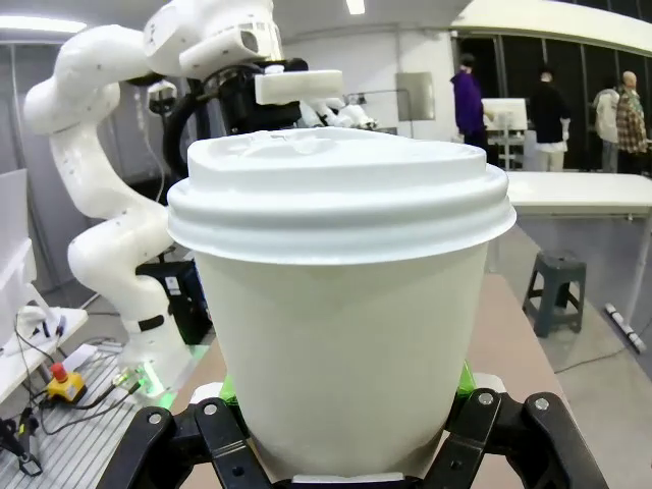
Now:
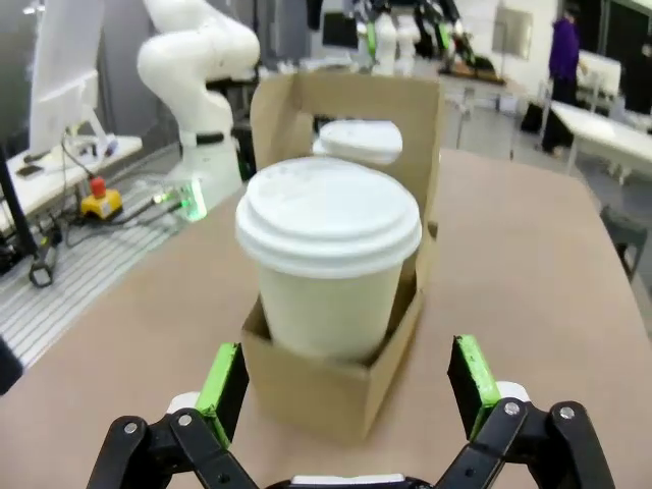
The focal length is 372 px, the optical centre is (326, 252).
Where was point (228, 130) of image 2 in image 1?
[166, 311]
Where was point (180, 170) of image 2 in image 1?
[131, 353]
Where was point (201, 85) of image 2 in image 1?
[132, 275]
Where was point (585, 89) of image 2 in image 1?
[495, 132]
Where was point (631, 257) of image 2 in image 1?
[577, 288]
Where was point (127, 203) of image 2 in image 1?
[89, 379]
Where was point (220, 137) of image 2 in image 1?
[160, 319]
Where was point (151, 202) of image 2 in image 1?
[111, 384]
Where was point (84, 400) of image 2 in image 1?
out of view
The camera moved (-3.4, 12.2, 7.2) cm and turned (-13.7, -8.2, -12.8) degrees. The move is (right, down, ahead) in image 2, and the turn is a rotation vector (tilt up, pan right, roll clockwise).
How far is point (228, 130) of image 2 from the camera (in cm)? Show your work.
Same point in image 1: (166, 311)
Lens distortion: too large to triangulate
Depth by eye: about 69.8 cm
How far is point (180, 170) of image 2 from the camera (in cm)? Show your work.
Same point in image 1: (131, 353)
Lens distortion: too large to triangulate
Depth by eye: about 74.1 cm
